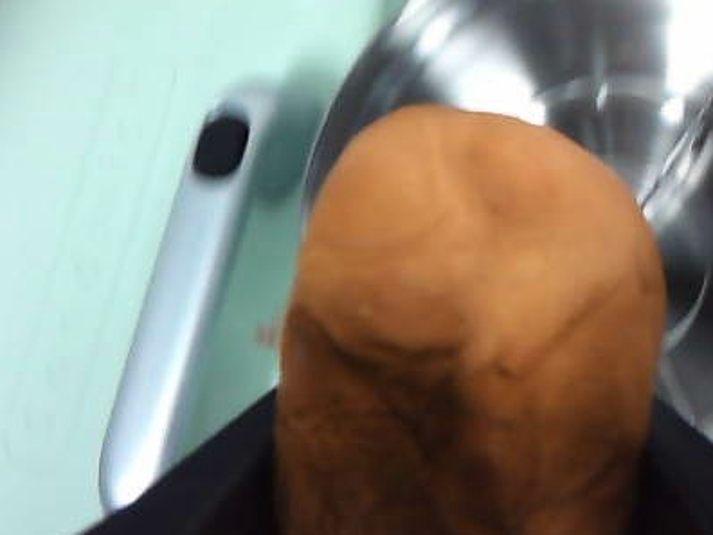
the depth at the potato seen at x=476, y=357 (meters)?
About 0.088 m.
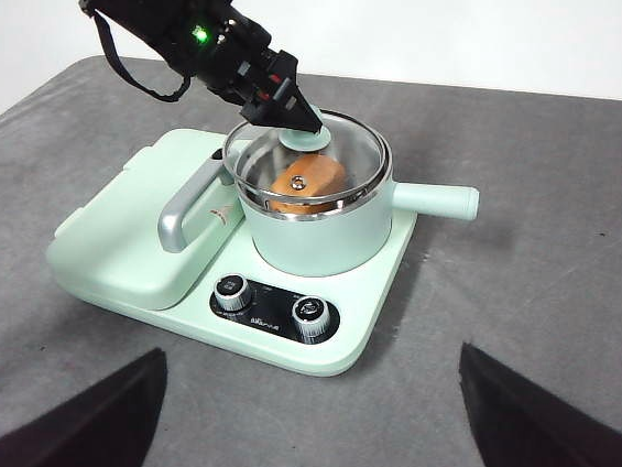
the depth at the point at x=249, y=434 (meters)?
About 0.448 m.
